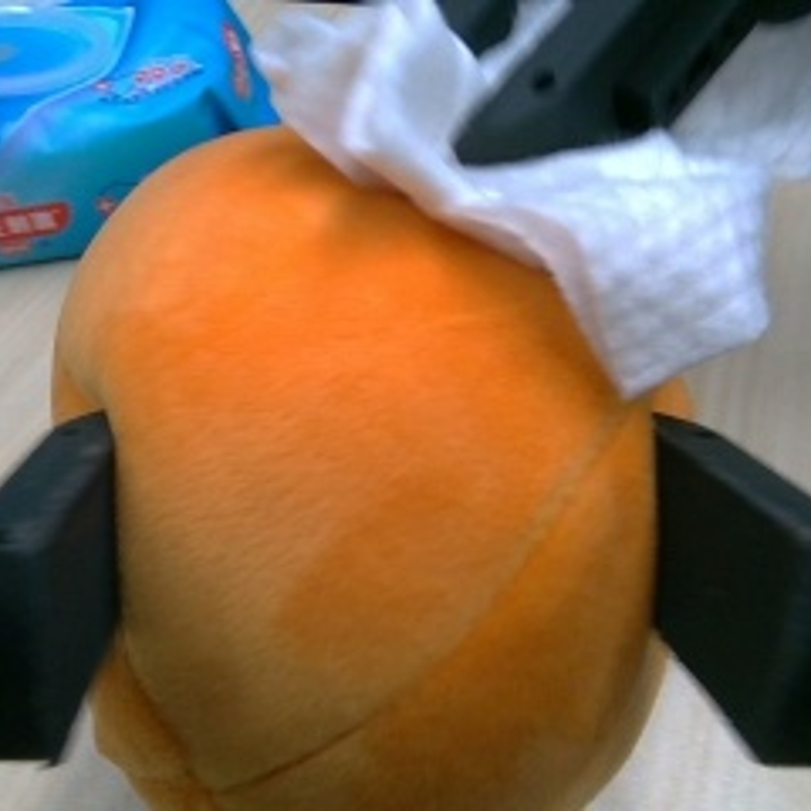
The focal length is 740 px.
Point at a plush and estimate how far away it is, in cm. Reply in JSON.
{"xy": [386, 650], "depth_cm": 7.2}
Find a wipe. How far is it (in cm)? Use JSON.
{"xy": [636, 214], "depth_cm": 7.8}
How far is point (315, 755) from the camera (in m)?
0.074
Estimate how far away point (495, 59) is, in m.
0.093
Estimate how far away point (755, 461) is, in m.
0.079
